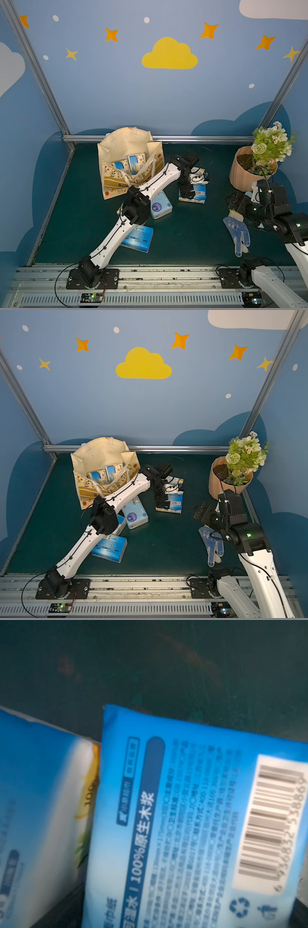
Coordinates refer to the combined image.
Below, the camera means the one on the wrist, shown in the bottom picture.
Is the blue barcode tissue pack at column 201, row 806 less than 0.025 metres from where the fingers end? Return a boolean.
false
